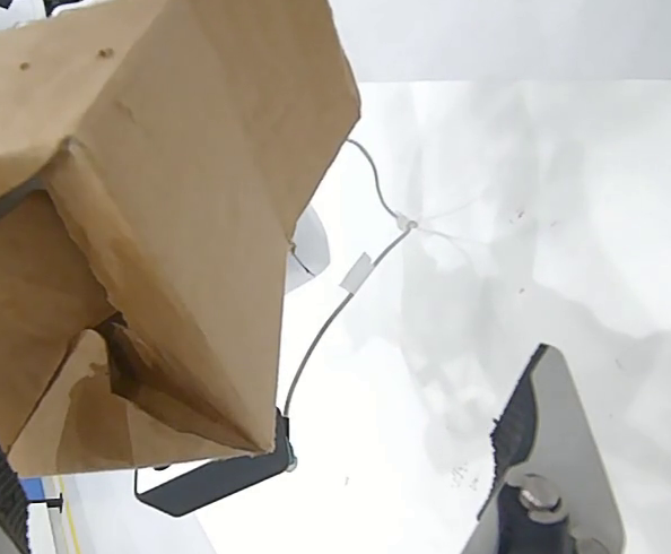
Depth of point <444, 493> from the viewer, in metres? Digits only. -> 0.414
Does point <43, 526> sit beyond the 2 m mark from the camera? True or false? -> true
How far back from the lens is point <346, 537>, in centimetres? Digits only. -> 48.6
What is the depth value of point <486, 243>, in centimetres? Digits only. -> 42.7
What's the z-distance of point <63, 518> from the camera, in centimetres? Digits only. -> 393.0
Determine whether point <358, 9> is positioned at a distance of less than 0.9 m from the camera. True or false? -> false
